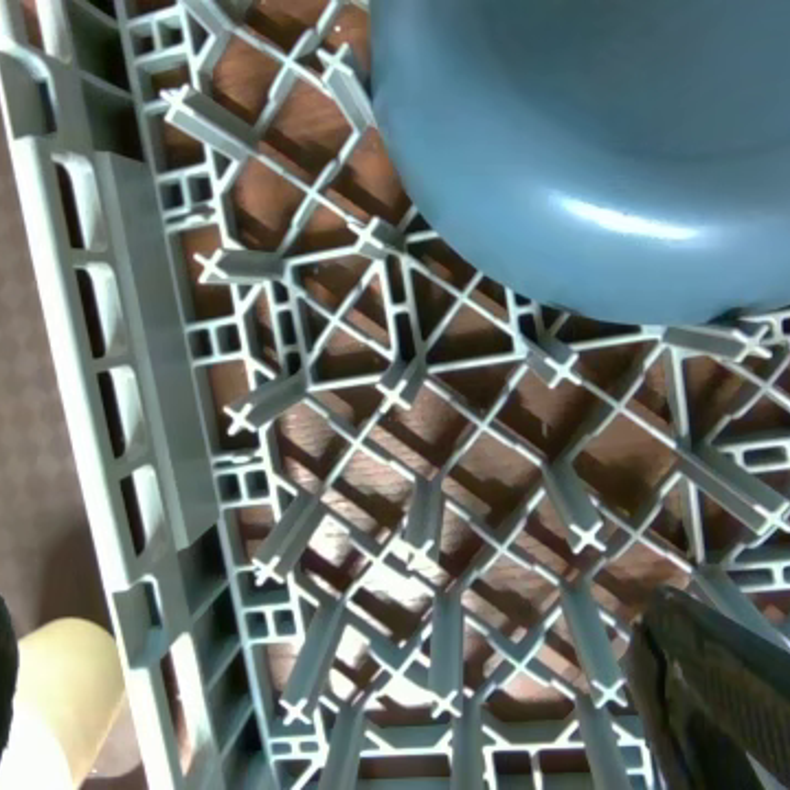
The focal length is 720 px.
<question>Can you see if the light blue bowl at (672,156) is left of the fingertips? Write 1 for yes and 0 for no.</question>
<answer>0</answer>
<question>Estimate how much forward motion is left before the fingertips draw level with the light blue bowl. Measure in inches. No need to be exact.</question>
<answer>5 in</answer>
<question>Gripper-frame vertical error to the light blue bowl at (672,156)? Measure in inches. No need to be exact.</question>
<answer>2 in up</answer>
